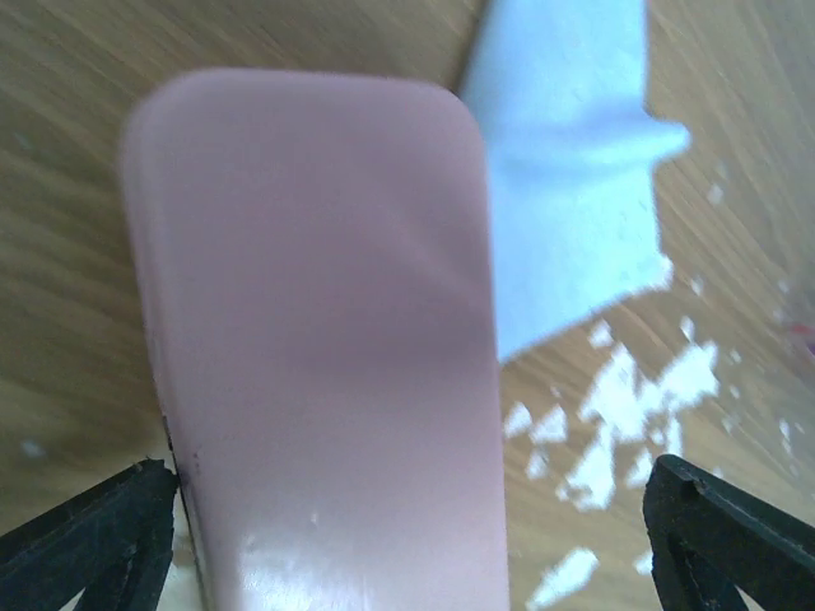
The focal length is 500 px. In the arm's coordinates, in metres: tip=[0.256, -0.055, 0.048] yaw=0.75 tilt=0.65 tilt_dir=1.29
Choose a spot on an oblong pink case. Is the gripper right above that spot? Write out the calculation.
Oblong pink case: pixel (307, 209)
Spot straight below the gripper: (382, 470)
Error right in the picture: about -0.014 m
Error up in the picture: about 0.054 m
Picture right, in the arm's axes = (cos(yaw), sin(yaw)) = (cos(0.75), sin(0.75)) = (0.732, 0.682)
Picture up, in the arm's axes = (-sin(yaw), cos(yaw)) = (-0.682, 0.732)
Move = error right * picture right + error up * picture up = -0.014 * (0.732, 0.682) + 0.054 * (-0.682, 0.732) = (-0.047, 0.030) m
Goal = tip + move = (0.256, -0.055) + (-0.047, 0.030) = (0.209, -0.025) m
Length of the move = sqrt((-0.047)^2 + 0.030^2) = 0.056 m
Lined up (within 0.02 m)? 0.056 >= 0.02, so no
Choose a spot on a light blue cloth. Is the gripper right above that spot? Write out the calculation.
Light blue cloth: pixel (553, 89)
Spot straight below the gripper: (382, 470)
Error right in the picture: about 0.070 m
Error up in the picture: about 0.091 m
Picture right, in the arm's axes = (cos(yaw), sin(yaw)) = (cos(0.75), sin(0.75)) = (0.732, 0.682)
Picture up, in the arm's axes = (-sin(yaw), cos(yaw)) = (-0.682, 0.732)
Move = error right * picture right + error up * picture up = 0.070 * (0.732, 0.682) + 0.091 * (-0.682, 0.732) = (-0.011, 0.114) m
Goal = tip + move = (0.256, -0.055) + (-0.011, 0.114) = (0.245, 0.059) m
Length of the move = sqrt((-0.011)^2 + 0.114^2) = 0.115 m
Lined up (within 0.02 m)? 0.115 >= 0.02, so no
